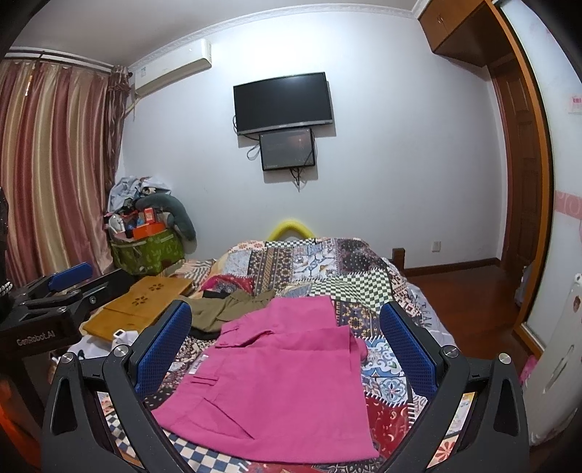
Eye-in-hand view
Depth reading at the spot at (x=365, y=102)? Answer in meters. A rough figure will do. Number only. Answer: 1.4
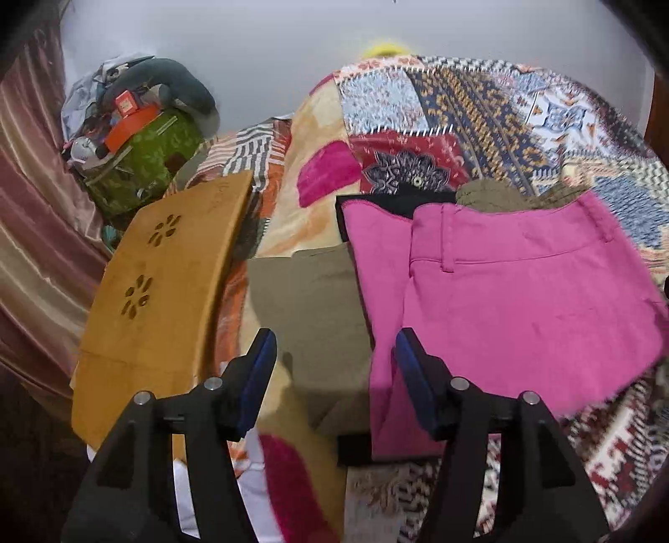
Depth reading at the spot at (x=480, y=125)? Answer in meters. A rough figure will do. Number only. Answer: 0.3
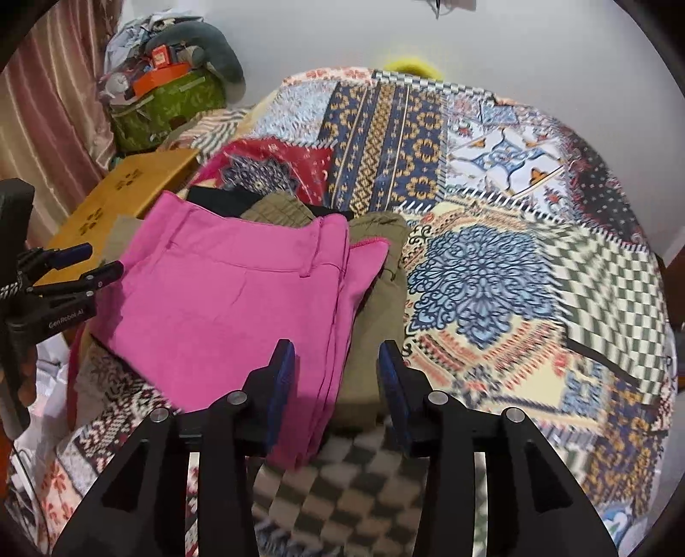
Depth reading at the spot at (x=470, y=222)? Answer in meters. A rough figure will do. Number only. Answer: 0.2
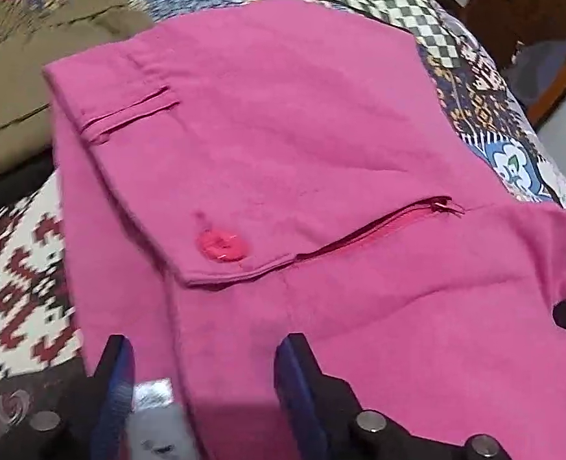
Depth reading at the spot at (x=242, y=432)? Answer in meters. A rough figure will do. Number only. Answer: 0.1
